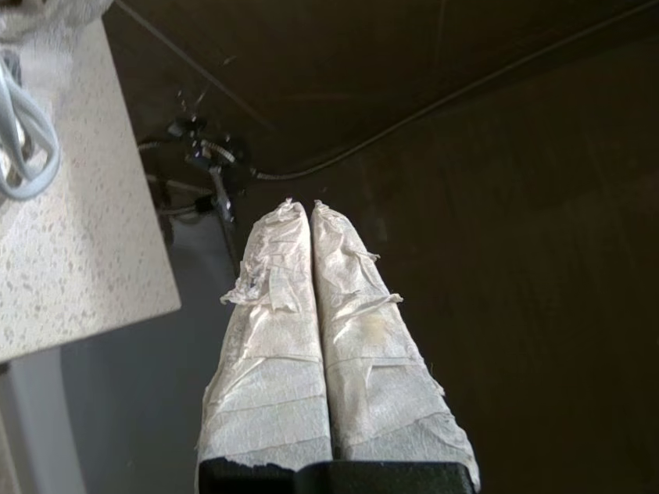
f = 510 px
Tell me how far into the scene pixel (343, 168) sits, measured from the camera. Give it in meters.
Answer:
Roughly 1.234 m.
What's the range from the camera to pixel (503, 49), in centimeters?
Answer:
Roughly 89.5 cm.
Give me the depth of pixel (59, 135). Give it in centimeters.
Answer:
Roughly 28.6 cm.
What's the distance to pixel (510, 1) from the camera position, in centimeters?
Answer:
Roughly 71.0 cm.
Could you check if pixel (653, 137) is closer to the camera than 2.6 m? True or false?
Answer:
True.
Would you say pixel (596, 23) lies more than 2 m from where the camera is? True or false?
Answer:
False.
